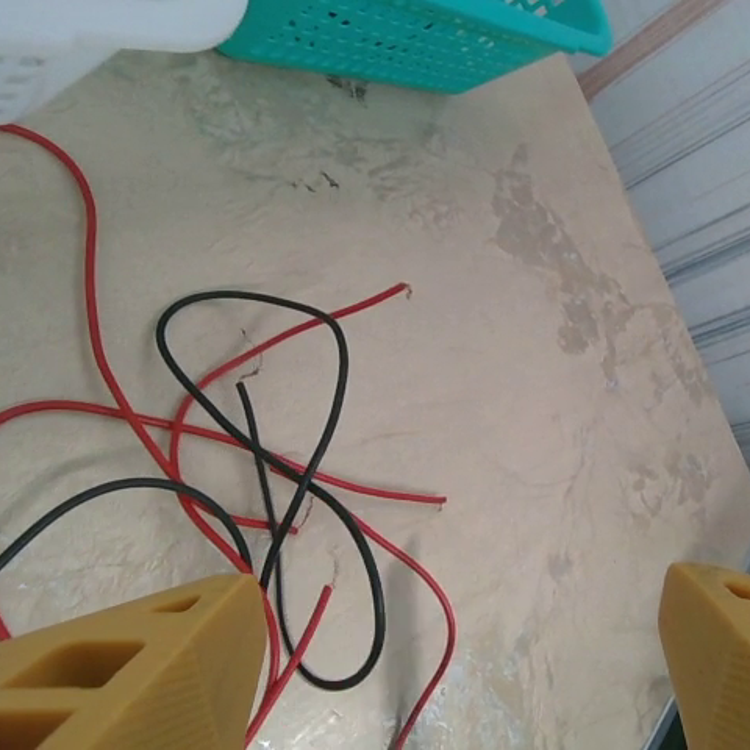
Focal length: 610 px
Distance from the fingertips to the white basket located at (22, 47): 152 mm.
Distance from the claw tips to the teal basket located at (438, 46) is estimated at 317 mm.
